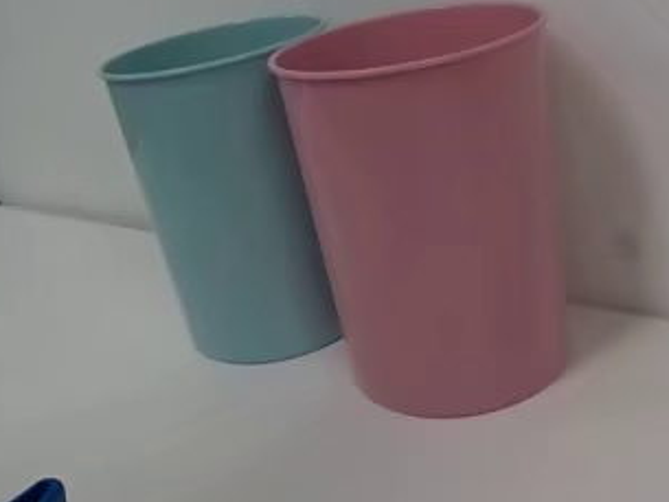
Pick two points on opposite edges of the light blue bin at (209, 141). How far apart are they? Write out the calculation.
Actual span: about 26.4 cm
Opposite edges: (208, 29), (259, 361)
Span in the image = sqrt((259 - 208)^2 + (361 - 29)^2) = 336 px
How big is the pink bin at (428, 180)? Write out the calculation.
Actual span: about 26.5 cm
Opposite edges: (403, 12), (446, 415)
Span in the image = sqrt((446 - 403)^2 + (415 - 12)^2) = 405 px
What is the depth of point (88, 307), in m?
0.779
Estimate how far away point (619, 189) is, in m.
0.575
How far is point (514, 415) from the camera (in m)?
0.523
